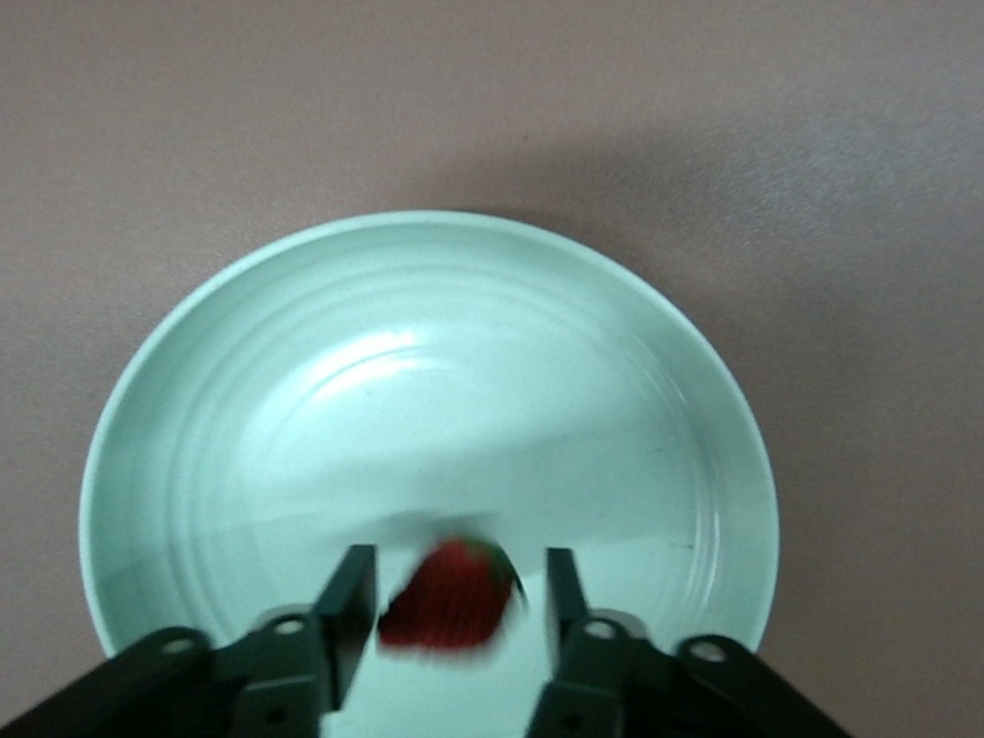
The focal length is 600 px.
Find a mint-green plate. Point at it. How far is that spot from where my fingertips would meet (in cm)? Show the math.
Where the fingertips would meet: at (459, 600), depth ~ 16.4 cm
Mint-green plate: at (391, 380), depth ~ 18.0 cm
Ahead = object depth - fingertip depth = 18.0 - 16.4 = 1.6 cm
Right of the fingertips ~ -2.2 cm
Down from the fingertips ~ -6.1 cm
Total distance = sqrt(ahead**2 + right**2 + down**2) = sqrt(1.6**2 + (-2.2)**2 + (-6.1)**2) = 6.7 cm
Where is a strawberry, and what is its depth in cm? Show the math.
Position in the image: (449, 608)
Edge pixels: (420, 647), (498, 546)
Size in pixels = sqrt((498 - 420)**2 + (647 - 546)**2) = 128 px
Real size ~ 3.1 cm
Distance = focal length * real size / size in pixels = 600 * 3.1 / 128 = 14.5 cm
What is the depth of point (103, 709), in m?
0.09
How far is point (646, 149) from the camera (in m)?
0.17
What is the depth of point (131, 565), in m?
0.17
